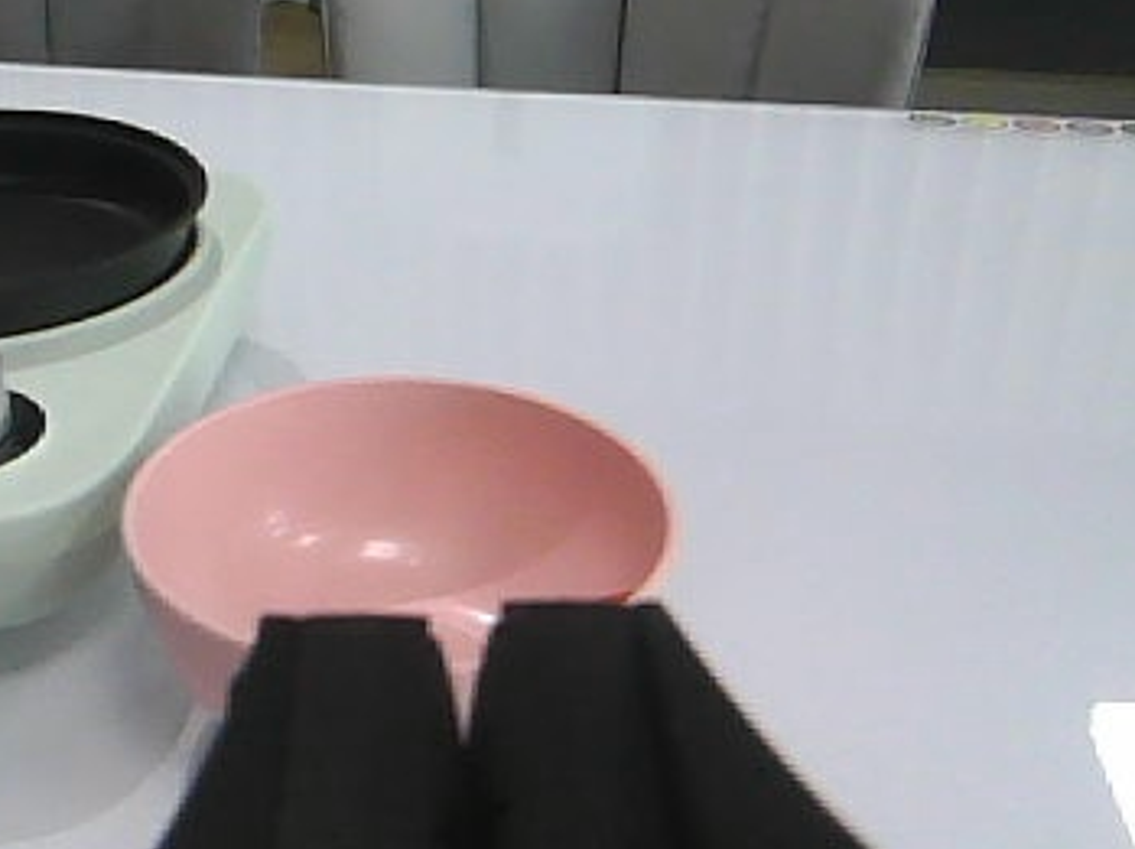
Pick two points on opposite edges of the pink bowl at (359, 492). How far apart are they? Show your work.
True span ~ 12.9 cm
Opposite edges: (129, 552), (672, 522)
Apparent span = sqrt((672 - 129)**2 + (552 - 522)**2) = 544 px
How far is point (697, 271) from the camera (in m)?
0.68
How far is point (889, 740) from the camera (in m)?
0.40
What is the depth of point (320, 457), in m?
0.43
